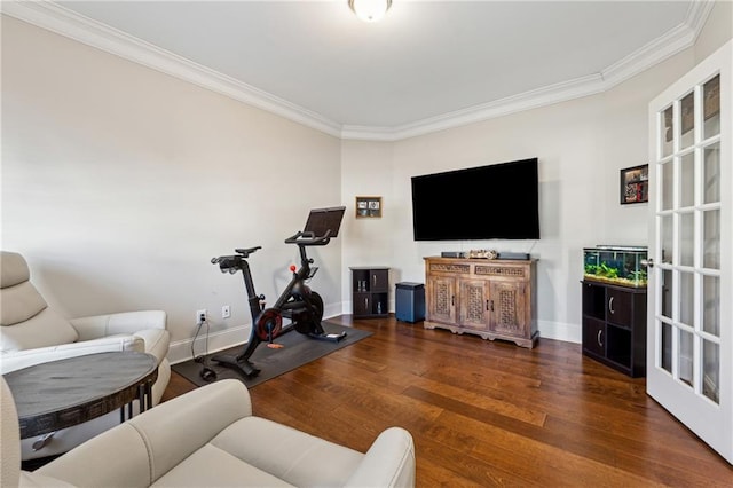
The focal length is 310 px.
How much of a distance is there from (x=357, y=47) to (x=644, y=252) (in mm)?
2874

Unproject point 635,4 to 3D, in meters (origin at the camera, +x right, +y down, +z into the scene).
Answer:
(1.87, -1.67, 2.18)

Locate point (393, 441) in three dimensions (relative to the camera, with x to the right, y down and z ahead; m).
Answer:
(0.07, 0.54, 0.86)

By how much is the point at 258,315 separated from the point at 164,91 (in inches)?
84.4

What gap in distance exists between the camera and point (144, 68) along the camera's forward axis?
2.64 m

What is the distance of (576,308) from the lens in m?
3.29

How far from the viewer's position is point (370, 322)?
4.16 metres

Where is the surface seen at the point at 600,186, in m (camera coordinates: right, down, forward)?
(2.36, -0.58, 3.14)

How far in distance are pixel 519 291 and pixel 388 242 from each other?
1974 mm

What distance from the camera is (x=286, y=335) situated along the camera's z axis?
11.8ft

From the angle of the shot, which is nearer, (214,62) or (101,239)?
(101,239)

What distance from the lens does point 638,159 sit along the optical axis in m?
2.81

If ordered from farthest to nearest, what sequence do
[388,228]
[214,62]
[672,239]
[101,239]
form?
[388,228] → [214,62] → [101,239] → [672,239]

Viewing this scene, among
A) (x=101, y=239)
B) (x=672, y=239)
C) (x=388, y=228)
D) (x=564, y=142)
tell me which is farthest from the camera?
(x=388, y=228)

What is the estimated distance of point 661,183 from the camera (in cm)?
215

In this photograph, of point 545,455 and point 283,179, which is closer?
point 545,455

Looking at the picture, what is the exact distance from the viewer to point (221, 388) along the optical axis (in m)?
1.23

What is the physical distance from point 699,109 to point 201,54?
3.62 metres

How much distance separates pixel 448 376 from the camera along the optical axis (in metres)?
2.54

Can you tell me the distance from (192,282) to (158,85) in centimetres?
177

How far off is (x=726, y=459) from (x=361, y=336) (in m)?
2.72

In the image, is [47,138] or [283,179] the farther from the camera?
[283,179]

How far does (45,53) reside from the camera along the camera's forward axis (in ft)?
7.15
